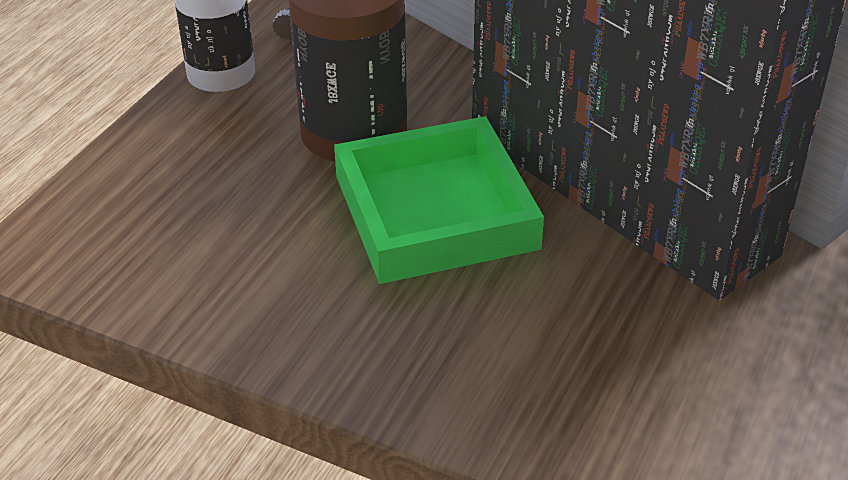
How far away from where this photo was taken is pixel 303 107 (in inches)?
27.42

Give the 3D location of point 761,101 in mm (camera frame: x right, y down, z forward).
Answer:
(147, -60, 538)

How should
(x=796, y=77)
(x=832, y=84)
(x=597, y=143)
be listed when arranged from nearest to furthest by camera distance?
1. (x=796, y=77)
2. (x=832, y=84)
3. (x=597, y=143)

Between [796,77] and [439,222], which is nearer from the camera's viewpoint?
[796,77]

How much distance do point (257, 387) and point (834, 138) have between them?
30.6 cm

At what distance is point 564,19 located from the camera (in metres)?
0.615

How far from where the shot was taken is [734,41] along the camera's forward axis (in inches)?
21.05

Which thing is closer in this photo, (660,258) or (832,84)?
(832,84)

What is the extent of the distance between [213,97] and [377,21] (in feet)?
0.495

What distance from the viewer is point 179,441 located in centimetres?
172.7

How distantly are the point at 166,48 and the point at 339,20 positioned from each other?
190.5 cm

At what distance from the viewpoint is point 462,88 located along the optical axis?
76.0 cm

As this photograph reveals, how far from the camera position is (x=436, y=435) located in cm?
55.8

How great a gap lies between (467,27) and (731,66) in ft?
0.888

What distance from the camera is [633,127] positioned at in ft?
2.004

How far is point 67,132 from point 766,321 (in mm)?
1862

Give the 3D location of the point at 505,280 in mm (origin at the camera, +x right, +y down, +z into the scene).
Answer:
(42, 21, 633)

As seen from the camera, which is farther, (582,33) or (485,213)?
(485,213)

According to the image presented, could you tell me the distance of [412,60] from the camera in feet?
2.569

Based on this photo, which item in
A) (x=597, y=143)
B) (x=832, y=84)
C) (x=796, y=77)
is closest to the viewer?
(x=796, y=77)

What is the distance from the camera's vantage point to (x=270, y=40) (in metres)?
0.801

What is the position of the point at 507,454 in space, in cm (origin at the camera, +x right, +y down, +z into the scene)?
(3.7, 9.5, 54.9)

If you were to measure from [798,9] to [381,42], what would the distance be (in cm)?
22.9
